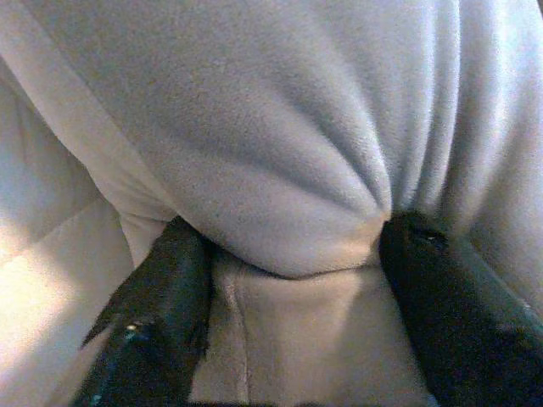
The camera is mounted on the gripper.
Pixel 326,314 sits 8.0 cm from the camera.
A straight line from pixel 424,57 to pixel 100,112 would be 6.3 cm long.
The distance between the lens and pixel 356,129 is 7.0 cm.
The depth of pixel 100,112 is 6.4 cm.
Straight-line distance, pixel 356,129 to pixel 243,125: 2.3 cm.
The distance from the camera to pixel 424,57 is 6.8 cm.
